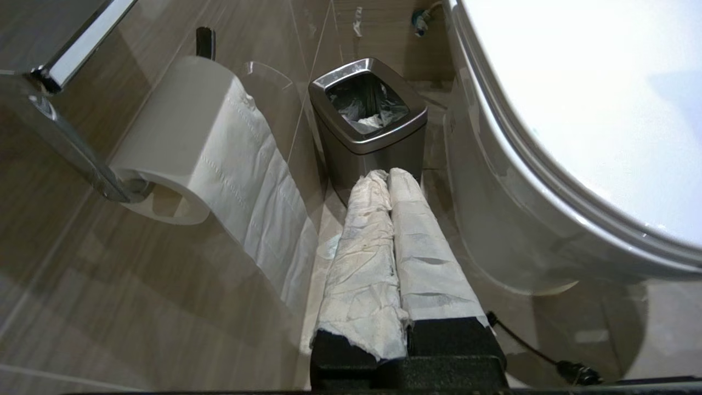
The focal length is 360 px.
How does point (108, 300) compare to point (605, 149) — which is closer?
point (108, 300)

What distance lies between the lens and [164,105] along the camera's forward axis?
0.774 ft

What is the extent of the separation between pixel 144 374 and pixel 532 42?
1.883ft

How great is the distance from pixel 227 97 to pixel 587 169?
351mm

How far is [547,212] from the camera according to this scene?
398mm

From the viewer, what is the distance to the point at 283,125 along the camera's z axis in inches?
23.75

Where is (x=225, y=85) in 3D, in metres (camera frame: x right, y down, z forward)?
(-0.088, -0.083, 0.248)

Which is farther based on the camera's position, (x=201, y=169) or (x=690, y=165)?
(x=690, y=165)

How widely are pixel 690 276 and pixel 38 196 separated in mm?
528

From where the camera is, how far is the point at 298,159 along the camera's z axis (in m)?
0.68

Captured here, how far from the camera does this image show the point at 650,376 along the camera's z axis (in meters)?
0.58

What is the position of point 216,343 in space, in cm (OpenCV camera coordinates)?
(-16.0, 16.7, 41.9)

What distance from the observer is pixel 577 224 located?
0.37 metres

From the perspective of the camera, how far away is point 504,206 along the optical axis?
1.636ft

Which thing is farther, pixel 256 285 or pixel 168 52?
pixel 256 285

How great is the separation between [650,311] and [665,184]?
0.43 m

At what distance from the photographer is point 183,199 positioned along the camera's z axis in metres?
0.24

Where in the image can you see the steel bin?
[364, 118]
